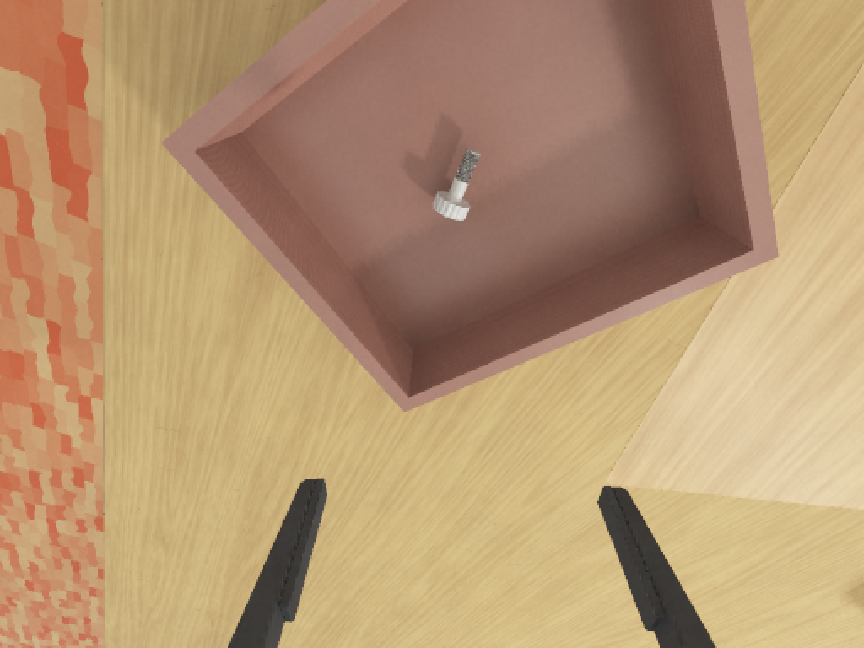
(1) Along the gripper's axis, how far is the tray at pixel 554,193 ahead of the jaws? Tell me briefly.
Solution: 10.0 centimeters forward.
(2) how far r the fingers from the bolt
Tell me briefly.
Solution: I'd put it at 10.6 centimeters.
(3) What is the lateral distance, with direction, from the gripper tips to the tray? Tell me briefly.
Solution: About 4.1 centimeters to the right, I think.
(4) Which is nearer the gripper, the spot at pixel 586,356 or the spot at pixel 766,583? Tell me briefly.
Solution: The spot at pixel 586,356 is nearer.
(5) How far to the side of the end effector does the spot at pixel 790,361 lie? Tell me briefly.
Solution: Probably 18.4 centimeters to the right.
